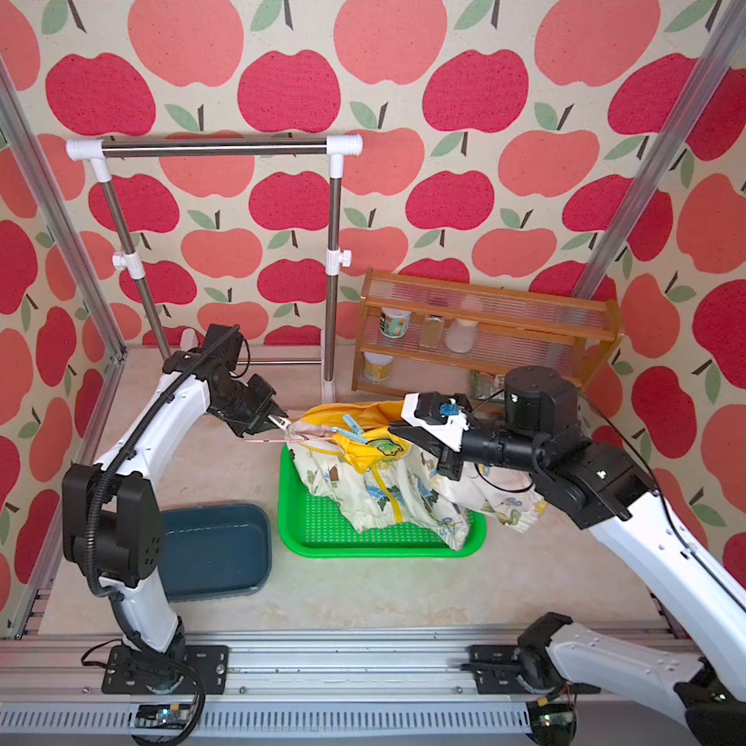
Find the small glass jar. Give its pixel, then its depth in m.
(432, 323), 0.970 m
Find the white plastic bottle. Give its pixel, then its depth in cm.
(460, 333), 100.4 cm
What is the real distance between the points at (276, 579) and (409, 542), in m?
0.268
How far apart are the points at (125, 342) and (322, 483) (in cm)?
72.5
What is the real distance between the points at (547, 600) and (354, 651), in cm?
36.3
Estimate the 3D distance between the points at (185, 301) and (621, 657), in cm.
107.2
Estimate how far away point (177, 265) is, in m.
1.082
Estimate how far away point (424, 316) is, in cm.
96.5
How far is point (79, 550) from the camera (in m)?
0.493
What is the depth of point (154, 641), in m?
0.619
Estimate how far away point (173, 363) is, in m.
0.634
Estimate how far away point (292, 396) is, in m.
1.138
